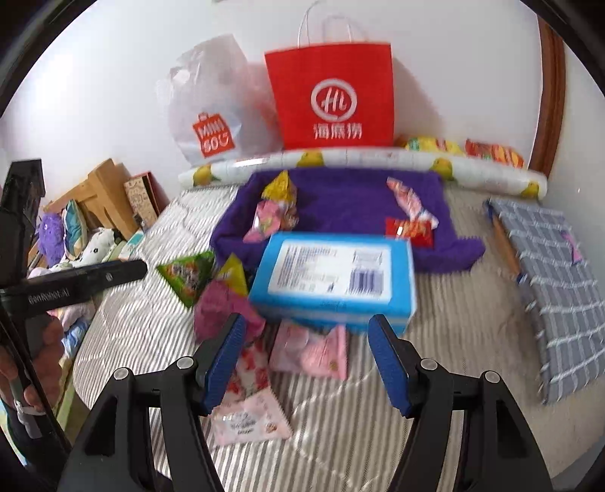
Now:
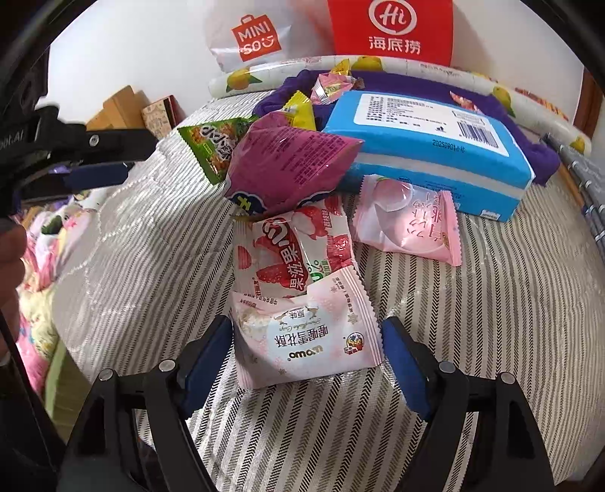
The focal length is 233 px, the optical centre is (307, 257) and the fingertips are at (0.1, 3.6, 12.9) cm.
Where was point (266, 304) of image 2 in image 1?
[224, 407]
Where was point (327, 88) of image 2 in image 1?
[262, 223]
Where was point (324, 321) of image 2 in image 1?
[253, 418]
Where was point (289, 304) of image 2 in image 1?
[237, 406]
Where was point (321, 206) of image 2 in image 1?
[252, 349]
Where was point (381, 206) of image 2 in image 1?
[290, 345]
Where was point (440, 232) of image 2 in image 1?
[327, 362]
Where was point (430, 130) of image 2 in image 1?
[322, 290]
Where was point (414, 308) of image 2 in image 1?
[309, 409]
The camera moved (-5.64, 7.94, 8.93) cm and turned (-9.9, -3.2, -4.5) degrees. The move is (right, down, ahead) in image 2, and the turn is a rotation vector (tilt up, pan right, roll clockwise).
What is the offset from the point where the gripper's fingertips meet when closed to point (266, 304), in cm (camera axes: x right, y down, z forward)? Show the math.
Match in image 1: (224, 407)
Lens distortion: too large to triangulate
Estimated depth ~ 11.0 cm
Right of the camera = (x - centre x) * depth / focal length = (266 - 307) * 11.0 / 233 = -1.9 cm
Down from the camera = (y - centre y) * depth / focal length = (304 - 257) * 11.0 / 233 = 2.2 cm
From the fingertips = (right, down, depth) - fingertips = (-1.9, 2.2, 11.0) - (0.1, 3.6, 12.9) = (-2.0, -1.4, -1.9) cm
Between the fingers? maybe
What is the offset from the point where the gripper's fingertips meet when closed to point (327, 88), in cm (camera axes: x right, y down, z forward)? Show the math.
Match in image 1: (262, 223)
Lens distortion: too large to triangulate
Estimated depth ~ 19.8 cm
Right of the camera ~ 2.1 cm
Down from the camera ~ -17.8 cm
From the fingertips = (right, down, depth) - fingertips = (2.1, -17.8, 19.8) - (0.1, 3.6, 12.9) = (2.0, -21.4, 6.9) cm
Between the fingers? no
